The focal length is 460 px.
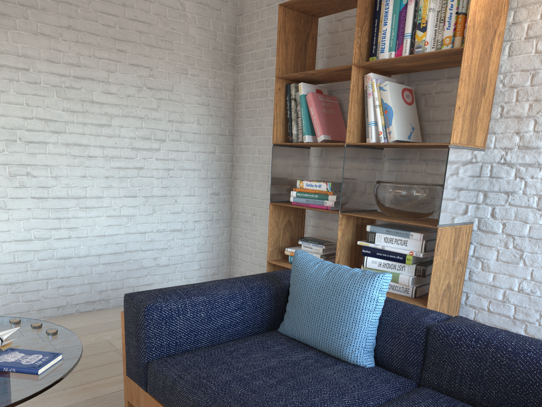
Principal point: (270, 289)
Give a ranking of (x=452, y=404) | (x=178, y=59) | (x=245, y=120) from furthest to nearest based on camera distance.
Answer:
(x=245, y=120), (x=178, y=59), (x=452, y=404)

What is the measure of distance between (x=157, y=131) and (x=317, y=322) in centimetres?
245

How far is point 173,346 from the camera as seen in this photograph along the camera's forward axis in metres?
1.97

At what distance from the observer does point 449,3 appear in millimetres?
2204

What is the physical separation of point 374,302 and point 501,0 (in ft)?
5.38

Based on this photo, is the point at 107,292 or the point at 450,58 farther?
the point at 107,292

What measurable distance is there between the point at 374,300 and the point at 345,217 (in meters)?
1.10

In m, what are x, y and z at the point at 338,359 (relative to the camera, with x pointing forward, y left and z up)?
(1.94, -0.28, -0.29)

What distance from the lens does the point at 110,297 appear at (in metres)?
3.73

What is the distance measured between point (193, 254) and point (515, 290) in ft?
8.62

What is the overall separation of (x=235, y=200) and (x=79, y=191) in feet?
4.59

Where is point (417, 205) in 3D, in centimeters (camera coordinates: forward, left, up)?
(250, -79, 46)

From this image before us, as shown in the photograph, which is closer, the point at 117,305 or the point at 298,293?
the point at 298,293

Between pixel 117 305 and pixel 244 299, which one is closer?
pixel 244 299

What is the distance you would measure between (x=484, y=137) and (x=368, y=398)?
1.59 meters

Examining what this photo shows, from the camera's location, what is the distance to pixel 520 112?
2.35m

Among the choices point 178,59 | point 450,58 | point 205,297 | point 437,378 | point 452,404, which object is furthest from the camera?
point 178,59

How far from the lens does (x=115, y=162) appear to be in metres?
3.50

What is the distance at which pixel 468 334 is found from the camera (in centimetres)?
168

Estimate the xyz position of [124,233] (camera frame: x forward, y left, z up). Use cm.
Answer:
(368, 117, 45)

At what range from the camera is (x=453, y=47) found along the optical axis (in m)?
2.23

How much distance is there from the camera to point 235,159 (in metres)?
4.19

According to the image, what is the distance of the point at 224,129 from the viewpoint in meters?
4.06
